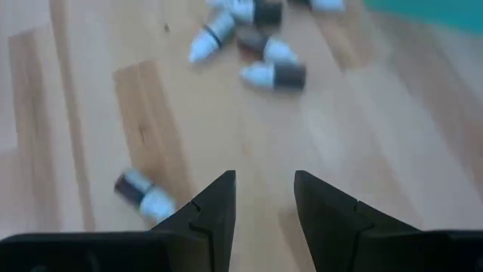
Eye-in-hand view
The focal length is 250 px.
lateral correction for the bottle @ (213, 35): Left
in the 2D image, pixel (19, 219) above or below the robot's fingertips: Below
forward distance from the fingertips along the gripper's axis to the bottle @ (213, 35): 0.11 meters
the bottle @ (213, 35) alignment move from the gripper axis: Left 0.03 meters / up 0.06 meters
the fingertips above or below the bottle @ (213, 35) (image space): Below
